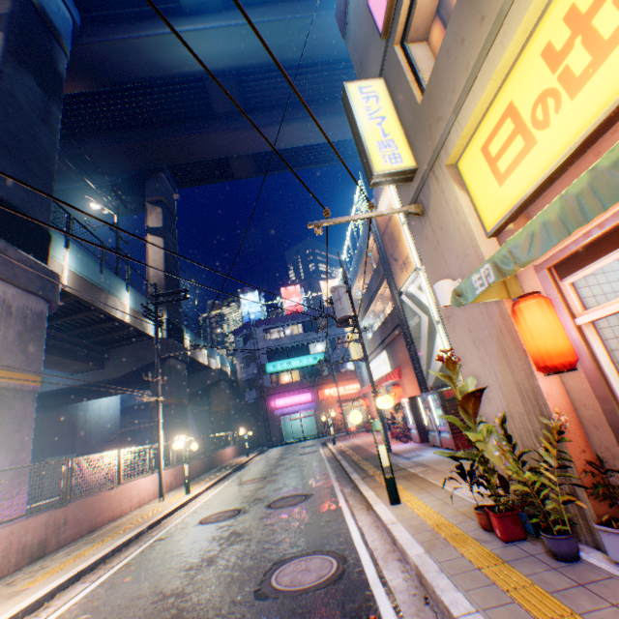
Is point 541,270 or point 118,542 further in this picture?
point 118,542

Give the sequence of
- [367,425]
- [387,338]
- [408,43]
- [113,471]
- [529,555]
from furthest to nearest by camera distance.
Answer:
[367,425]
[387,338]
[113,471]
[408,43]
[529,555]

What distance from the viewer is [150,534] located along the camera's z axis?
346 inches

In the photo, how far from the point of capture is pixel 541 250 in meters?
2.62

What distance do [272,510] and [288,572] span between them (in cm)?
419

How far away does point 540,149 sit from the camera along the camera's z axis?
11.2ft

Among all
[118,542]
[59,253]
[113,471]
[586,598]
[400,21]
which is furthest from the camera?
[59,253]

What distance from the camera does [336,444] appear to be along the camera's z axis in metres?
21.3

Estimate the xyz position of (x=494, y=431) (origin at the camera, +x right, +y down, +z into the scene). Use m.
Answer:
(2.54, 1.68, 4.25)

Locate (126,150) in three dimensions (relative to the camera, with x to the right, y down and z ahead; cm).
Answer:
(-1441, -1251, 2433)

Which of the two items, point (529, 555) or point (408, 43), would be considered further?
point (408, 43)

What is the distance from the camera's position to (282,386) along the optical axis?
3900cm

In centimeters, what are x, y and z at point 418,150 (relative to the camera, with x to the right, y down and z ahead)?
(204, -298, 580)

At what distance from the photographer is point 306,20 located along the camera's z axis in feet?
61.3

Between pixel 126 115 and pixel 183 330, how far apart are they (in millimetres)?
16854

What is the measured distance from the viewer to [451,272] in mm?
5434

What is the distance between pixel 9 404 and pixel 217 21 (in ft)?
72.5

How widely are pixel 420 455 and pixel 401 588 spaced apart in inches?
319

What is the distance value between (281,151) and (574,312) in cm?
3029

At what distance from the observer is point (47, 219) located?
12.4 metres

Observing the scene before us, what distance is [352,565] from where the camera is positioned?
4.72 meters

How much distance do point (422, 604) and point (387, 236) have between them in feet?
45.4

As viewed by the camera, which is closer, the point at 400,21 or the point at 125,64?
the point at 400,21
